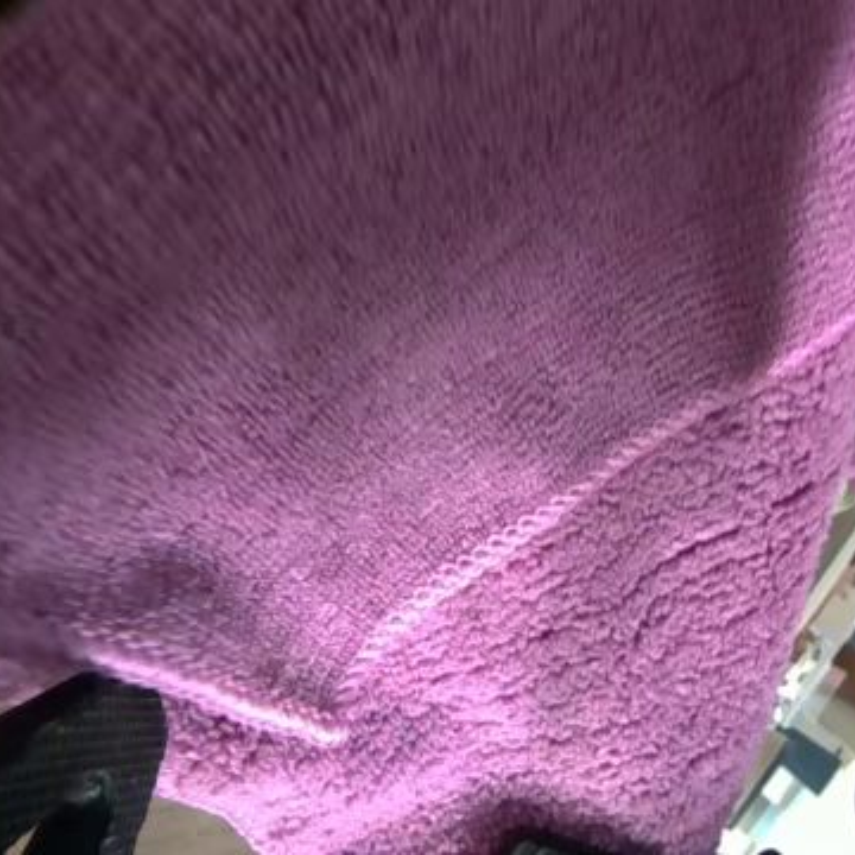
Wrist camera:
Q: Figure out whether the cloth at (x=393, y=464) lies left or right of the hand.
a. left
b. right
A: a
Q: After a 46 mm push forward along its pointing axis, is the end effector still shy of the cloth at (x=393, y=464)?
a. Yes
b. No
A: b
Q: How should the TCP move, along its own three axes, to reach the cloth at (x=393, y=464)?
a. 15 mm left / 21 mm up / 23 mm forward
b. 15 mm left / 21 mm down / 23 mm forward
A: a
